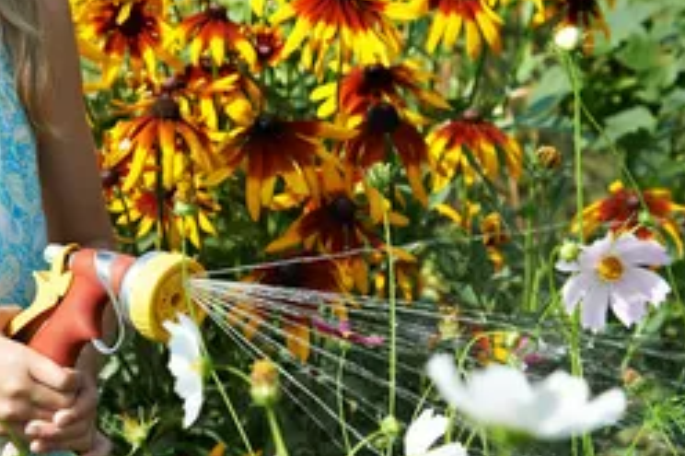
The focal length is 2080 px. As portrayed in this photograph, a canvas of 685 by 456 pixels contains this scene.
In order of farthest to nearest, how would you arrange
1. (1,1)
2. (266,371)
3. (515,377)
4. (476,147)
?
(476,147)
(1,1)
(266,371)
(515,377)

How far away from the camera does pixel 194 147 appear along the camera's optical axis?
2.04 metres

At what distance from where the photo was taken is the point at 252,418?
2235 millimetres

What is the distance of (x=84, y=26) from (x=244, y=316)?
40cm

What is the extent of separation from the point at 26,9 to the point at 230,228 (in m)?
0.47

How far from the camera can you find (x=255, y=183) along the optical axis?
2.09 m

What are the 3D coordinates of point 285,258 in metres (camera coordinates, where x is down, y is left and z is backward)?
(0.03, 0.06, -2.19)

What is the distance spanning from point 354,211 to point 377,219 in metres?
0.03

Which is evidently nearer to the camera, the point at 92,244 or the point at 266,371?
the point at 266,371

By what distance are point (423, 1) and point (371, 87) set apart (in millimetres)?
148

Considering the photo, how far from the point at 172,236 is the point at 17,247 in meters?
0.38

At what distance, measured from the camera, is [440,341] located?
1769 mm

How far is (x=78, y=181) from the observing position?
1902mm

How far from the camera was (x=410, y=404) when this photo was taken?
82.0 inches

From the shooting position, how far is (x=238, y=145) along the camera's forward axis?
6.92ft

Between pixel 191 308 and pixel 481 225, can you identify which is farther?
pixel 481 225

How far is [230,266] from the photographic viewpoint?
7.38 ft

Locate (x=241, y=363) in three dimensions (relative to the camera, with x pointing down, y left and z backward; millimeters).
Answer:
(141, 105, -2174)

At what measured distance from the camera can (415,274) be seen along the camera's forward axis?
92.8 inches

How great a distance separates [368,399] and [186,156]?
0.30m

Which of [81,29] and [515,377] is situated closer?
[515,377]

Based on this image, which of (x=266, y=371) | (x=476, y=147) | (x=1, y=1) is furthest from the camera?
(x=476, y=147)

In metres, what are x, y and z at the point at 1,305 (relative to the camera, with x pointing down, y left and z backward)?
(0.07, 0.29, -1.78)
